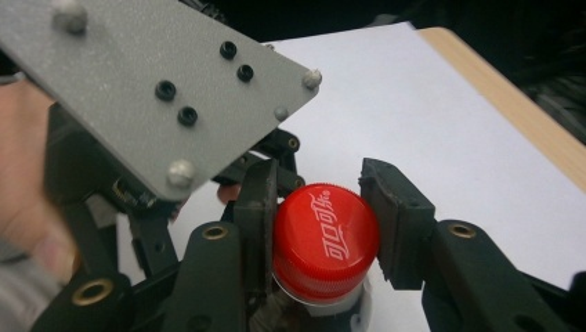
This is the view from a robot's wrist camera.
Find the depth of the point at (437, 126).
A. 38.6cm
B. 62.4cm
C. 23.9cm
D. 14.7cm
A
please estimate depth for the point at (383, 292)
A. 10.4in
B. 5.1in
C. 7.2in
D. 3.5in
A
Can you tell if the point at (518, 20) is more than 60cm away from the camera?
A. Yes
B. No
A
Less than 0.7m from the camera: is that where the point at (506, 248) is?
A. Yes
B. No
A
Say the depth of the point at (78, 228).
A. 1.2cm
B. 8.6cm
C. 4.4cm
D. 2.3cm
B
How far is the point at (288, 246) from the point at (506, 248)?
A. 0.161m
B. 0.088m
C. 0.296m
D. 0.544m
C
